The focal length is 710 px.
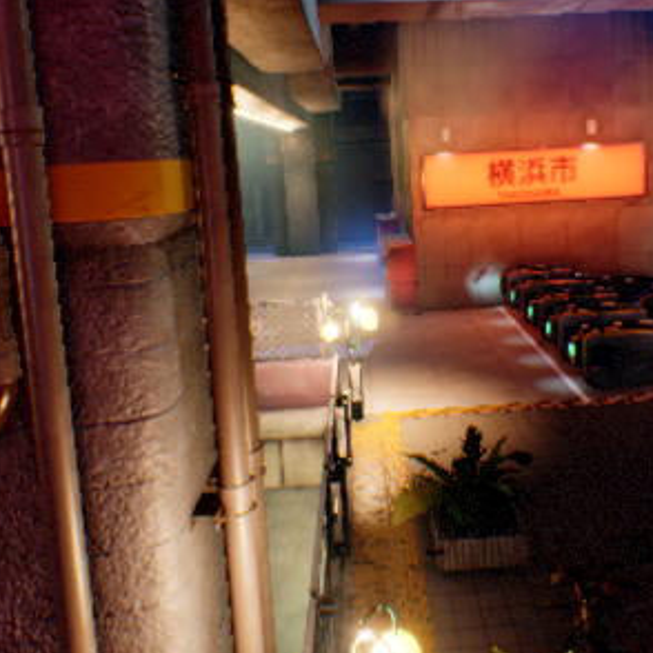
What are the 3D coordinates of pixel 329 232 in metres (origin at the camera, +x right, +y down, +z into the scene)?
(0.30, -4.87, 34.92)

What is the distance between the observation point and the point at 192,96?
14.2 ft

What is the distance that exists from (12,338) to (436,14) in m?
12.4

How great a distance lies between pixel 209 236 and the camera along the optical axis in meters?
4.55

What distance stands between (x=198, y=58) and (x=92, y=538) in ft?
9.68

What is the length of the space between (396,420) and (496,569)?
16.0 feet

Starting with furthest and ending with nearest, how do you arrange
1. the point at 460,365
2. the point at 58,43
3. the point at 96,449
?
1. the point at 460,365
2. the point at 96,449
3. the point at 58,43

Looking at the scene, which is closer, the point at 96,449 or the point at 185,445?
the point at 96,449

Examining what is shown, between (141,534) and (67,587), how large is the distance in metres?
0.48

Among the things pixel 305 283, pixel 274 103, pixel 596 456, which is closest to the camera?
pixel 596 456

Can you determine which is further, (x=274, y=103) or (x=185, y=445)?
(x=274, y=103)

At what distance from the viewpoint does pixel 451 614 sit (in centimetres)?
794

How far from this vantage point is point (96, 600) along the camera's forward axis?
15.4 ft

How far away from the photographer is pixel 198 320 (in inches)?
210

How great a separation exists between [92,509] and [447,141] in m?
17.5

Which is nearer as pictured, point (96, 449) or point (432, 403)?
point (96, 449)

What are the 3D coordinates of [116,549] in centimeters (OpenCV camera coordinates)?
(-122, 128, 461)

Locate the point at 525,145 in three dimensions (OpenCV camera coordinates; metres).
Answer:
(6.01, -5.50, 20.32)

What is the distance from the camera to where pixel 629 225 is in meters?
20.8

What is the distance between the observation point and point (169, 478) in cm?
463

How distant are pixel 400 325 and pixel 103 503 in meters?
16.0

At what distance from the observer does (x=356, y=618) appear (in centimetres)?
804

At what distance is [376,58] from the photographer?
23199 mm
